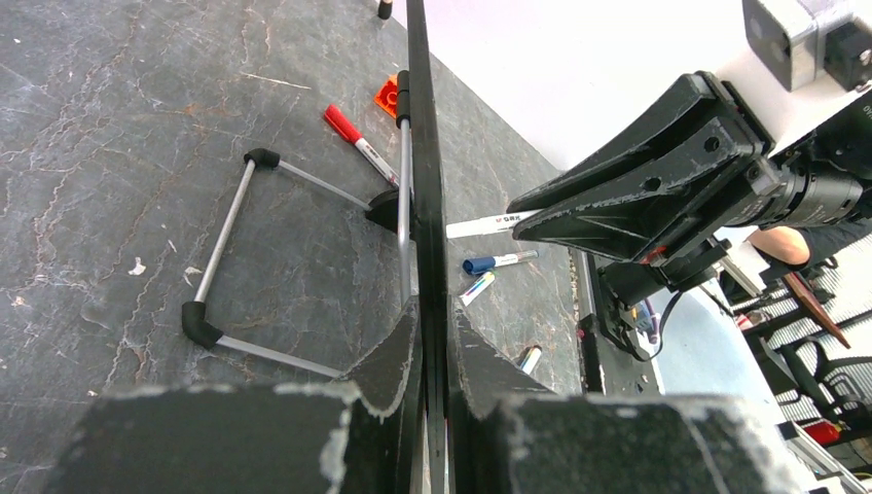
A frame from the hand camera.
Input: Looking from the bottom of the picture upward, is the marker seen at x=488, y=277 seen later than the orange block seen at x=386, y=97?
Output: No
Input: If the items were listed from top to bottom as they appear in the image, would the marker seen at x=488, y=277 come after the orange block seen at x=386, y=97?
Output: Yes
